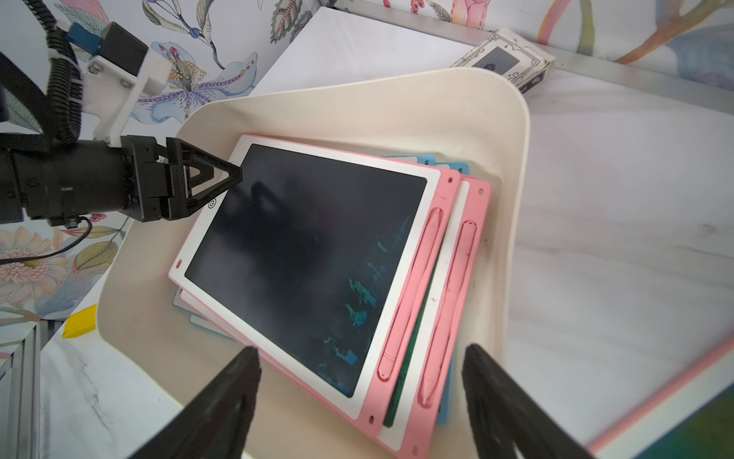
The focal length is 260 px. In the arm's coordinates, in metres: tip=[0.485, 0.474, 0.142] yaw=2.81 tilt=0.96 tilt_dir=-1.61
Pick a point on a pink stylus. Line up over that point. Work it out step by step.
Pink stylus: pixel (437, 352)
Spot straight below the gripper: (414, 359)
Offset right in the picture ≈ 0.016 m
Offset up in the picture ≈ 0.005 m
Picture right, in the arm's axes = (cos(yaw), sin(yaw)) = (cos(2.81), sin(2.81)) = (-0.946, 0.326)
Picture up, in the arm's axes = (-sin(yaw), cos(yaw)) = (-0.326, -0.946)
Move = offset right × picture right + offset up × picture up = 0.016 × (-0.946, 0.326) + 0.005 × (-0.326, -0.946) = (-0.017, 0.000) m
Target = tip + move = (0.485, 0.474) + (-0.017, 0.000) = (0.468, 0.474) m
Distance to move = √((-0.017)² + 0.000²) = 0.017 m
Lined up to begin with (within 0.02 m)? 0.017 < 0.02, so yes
